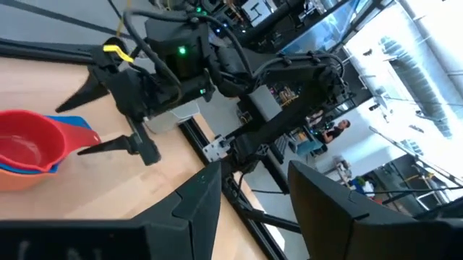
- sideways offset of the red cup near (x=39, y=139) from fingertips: Left: 24.8 centimeters
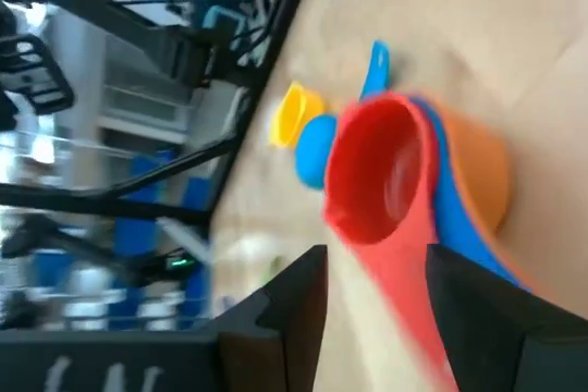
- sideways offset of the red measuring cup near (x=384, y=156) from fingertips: Right: 1.4 centimeters
